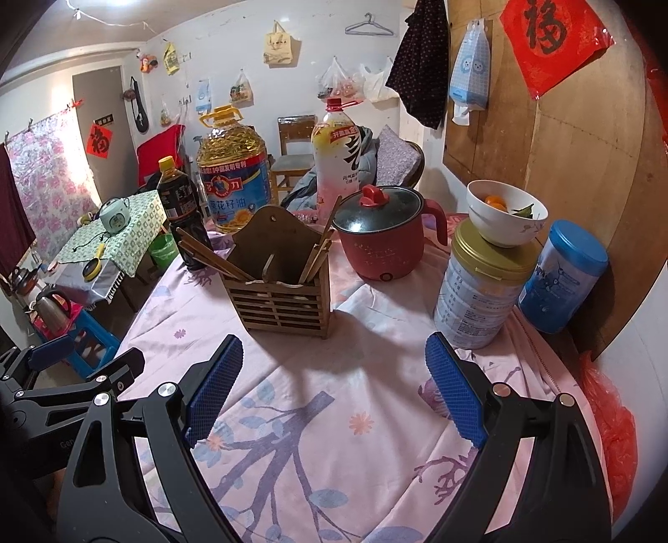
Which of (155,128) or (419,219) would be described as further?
(155,128)

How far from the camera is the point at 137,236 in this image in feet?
4.40

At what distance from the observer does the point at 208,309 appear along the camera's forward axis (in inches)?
17.86

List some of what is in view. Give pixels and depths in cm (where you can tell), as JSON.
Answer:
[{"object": "tin", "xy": [484, 292], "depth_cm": 29.0}, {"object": "pink flowered tablecloth", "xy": [334, 417], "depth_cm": 29.9}, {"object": "blue canister", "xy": [560, 275]}, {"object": "big oil jug", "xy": [232, 176], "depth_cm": 49.2}, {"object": "red pot", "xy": [384, 233], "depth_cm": 39.1}, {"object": "slatted wooden utensil holder", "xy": [280, 287], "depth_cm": 33.3}]

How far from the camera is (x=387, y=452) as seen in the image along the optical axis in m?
0.26

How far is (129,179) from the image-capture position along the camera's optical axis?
2.11 metres

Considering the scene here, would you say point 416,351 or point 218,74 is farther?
point 218,74

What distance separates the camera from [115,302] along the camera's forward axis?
146.7 cm

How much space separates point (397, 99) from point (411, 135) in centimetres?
43.4

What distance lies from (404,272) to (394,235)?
0.10m

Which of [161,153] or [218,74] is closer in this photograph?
[218,74]

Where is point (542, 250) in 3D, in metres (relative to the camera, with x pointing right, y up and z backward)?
(0.368, 0.029, -0.343)

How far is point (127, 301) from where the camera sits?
1.37m

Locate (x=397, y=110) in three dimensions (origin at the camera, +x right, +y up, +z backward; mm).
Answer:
(596, 1482, -2058)

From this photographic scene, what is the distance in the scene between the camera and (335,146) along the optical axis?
468 millimetres

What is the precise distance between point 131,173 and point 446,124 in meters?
3.12

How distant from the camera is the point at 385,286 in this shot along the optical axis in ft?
1.56

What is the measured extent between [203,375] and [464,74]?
3.207 ft
